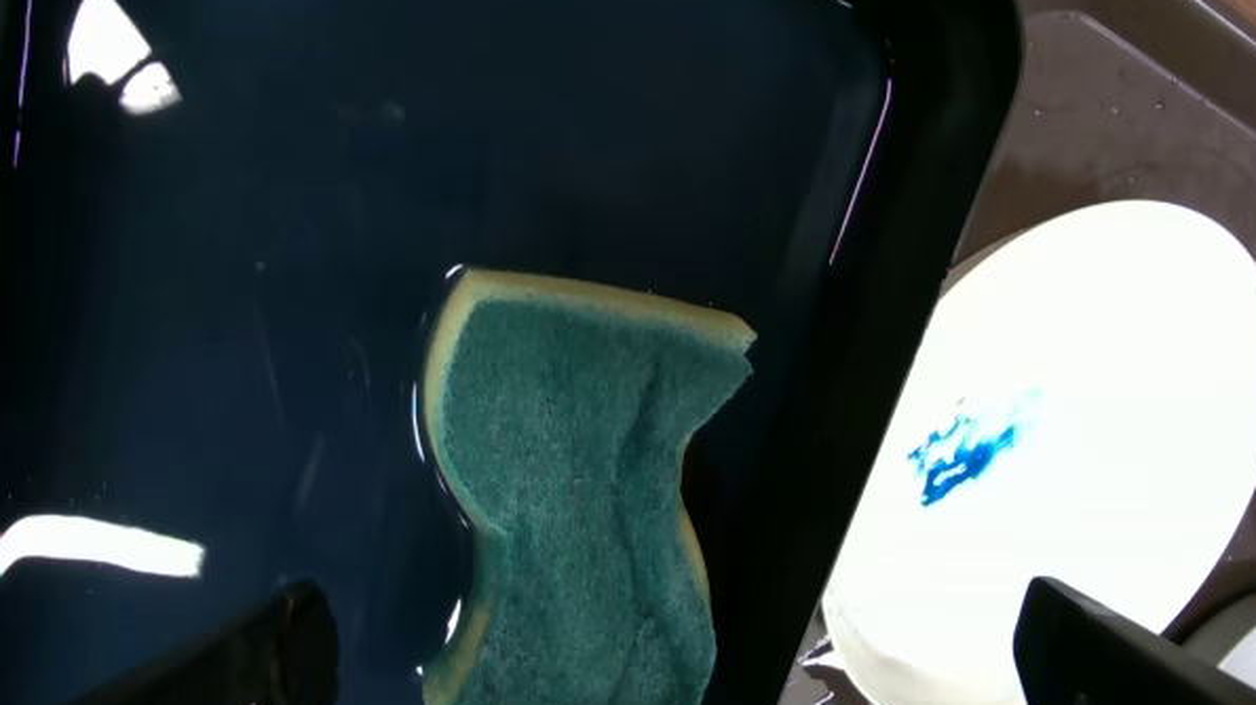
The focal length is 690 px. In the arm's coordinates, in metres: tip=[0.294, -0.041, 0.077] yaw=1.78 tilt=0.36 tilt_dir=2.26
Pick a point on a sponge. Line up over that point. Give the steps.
Sponge: pixel (571, 499)
Spot straight below the gripper: (585, 454)
Gap right in the picture ≈ -0.003 m
Gap up in the picture ≈ -0.011 m
Picture right, in the arm's axes = (cos(yaw), sin(yaw)) = (cos(1.78), sin(1.78)) = (-0.208, 0.978)
Picture up, in the arm's axes = (-sin(yaw), cos(yaw)) = (-0.978, -0.208)
Move = gap right · picture right + gap up · picture up = -0.003 · (-0.208, 0.978) + (-0.011) · (-0.978, -0.208) = (0.011, -0.001) m
Goal = tip + move = (0.294, -0.041) + (0.011, -0.001) = (0.305, -0.042) m
Distance to move = √(0.011² + (-0.001)²) = 0.011 m
Lined up already (within 0.02 m)? 0.011 < 0.02, so yes
